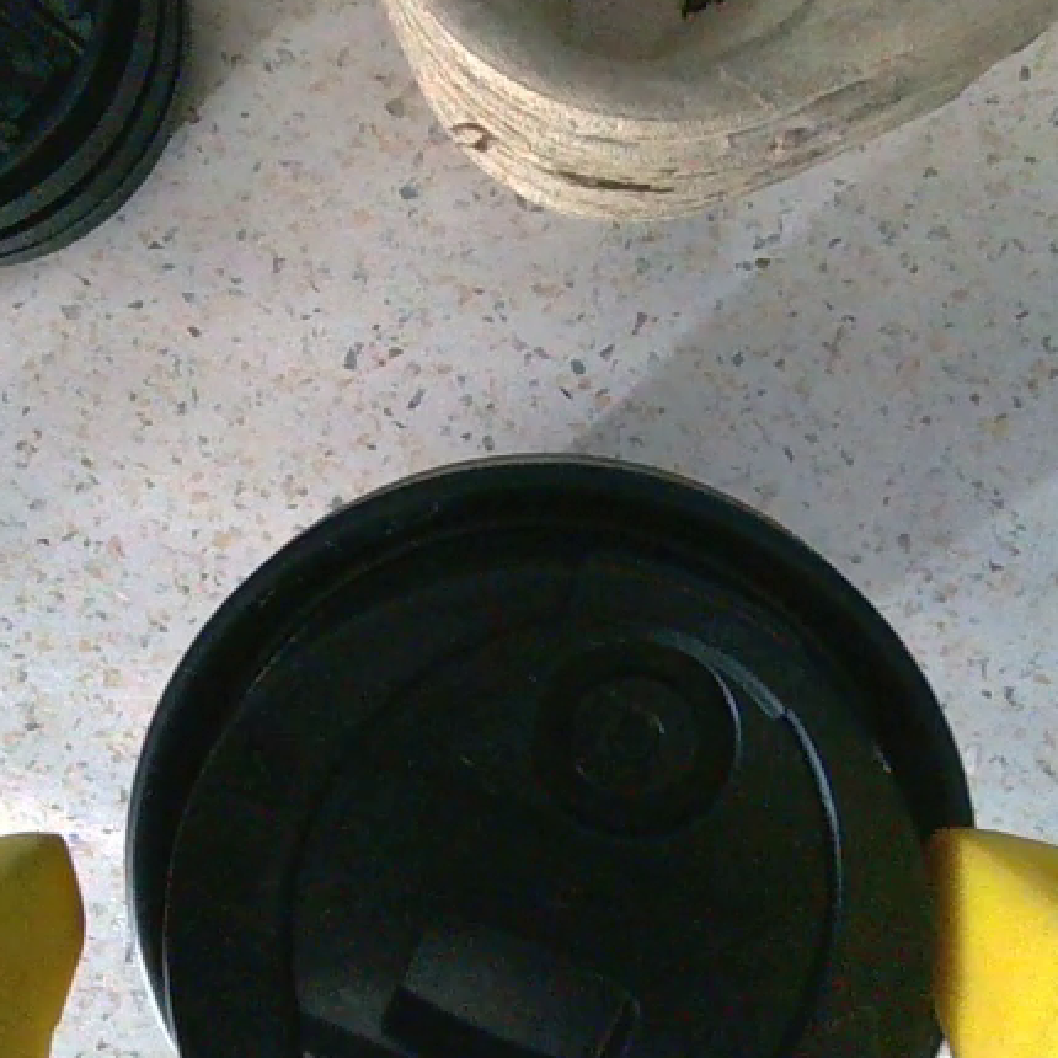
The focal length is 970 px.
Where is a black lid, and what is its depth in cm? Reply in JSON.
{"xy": [540, 795], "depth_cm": 8.7}
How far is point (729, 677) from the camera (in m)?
0.086
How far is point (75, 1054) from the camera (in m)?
0.224
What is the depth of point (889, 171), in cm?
19.5
